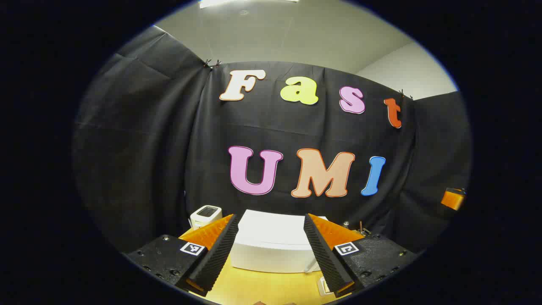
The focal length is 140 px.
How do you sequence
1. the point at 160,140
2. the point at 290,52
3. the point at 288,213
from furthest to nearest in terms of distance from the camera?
the point at 290,52, the point at 288,213, the point at 160,140

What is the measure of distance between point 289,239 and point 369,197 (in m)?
0.637

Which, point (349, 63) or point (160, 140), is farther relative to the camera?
point (349, 63)

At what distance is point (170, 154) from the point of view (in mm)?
614

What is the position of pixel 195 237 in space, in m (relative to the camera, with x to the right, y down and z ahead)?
(-0.062, 0.077, 0.078)

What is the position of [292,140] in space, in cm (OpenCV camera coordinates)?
(10.8, -8.3, 68.5)

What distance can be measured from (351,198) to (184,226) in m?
1.135

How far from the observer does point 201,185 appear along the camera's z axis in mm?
748

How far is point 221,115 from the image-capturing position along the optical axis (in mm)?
758

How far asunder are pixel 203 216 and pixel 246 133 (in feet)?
1.825

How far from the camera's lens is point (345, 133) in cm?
66.5

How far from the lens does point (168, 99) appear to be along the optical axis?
519 millimetres

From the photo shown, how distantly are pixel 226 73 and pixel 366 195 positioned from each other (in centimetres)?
134.7

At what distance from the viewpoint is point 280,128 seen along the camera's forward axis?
701mm

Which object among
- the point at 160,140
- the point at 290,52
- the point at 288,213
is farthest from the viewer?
the point at 290,52

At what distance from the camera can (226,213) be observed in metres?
0.742

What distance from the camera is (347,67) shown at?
830 millimetres

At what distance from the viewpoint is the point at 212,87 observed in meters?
0.785

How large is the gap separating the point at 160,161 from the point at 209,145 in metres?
0.323

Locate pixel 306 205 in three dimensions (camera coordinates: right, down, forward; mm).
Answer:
(193, 313, 674)

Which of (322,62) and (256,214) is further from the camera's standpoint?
(322,62)

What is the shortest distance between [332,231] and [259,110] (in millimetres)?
743

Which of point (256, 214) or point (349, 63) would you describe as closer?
point (256, 214)
